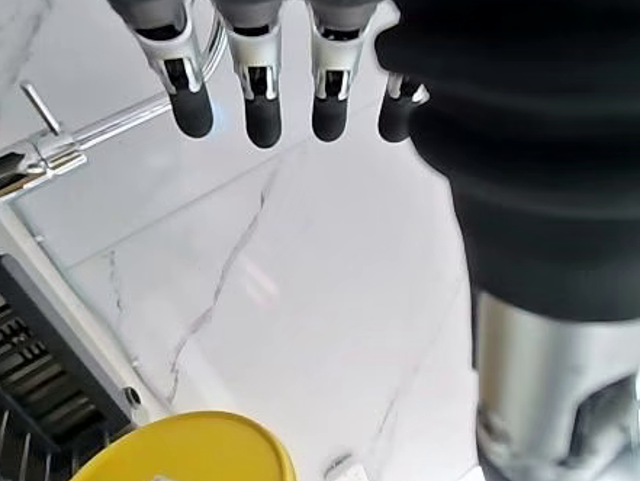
the spot at (51,218) depth (from camera) - 54.0 cm
the spot at (277,16) range from camera - 12.4 cm
lens-to-spot at (289,186) distance - 67.0 cm
